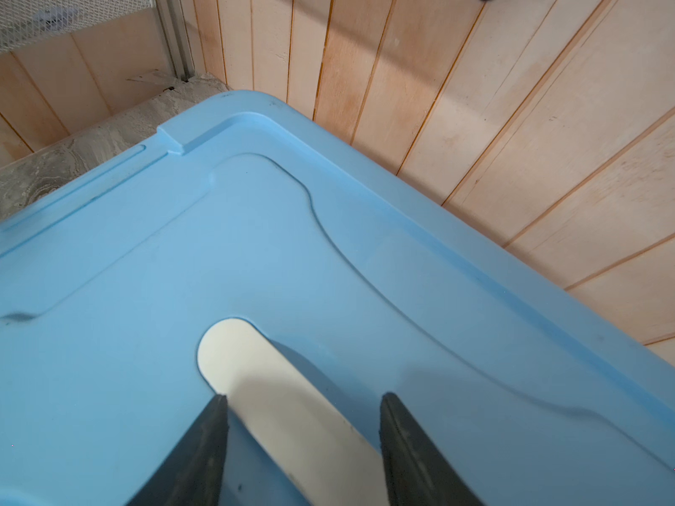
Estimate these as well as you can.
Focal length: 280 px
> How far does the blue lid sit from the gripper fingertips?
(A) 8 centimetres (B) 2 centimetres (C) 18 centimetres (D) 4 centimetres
A
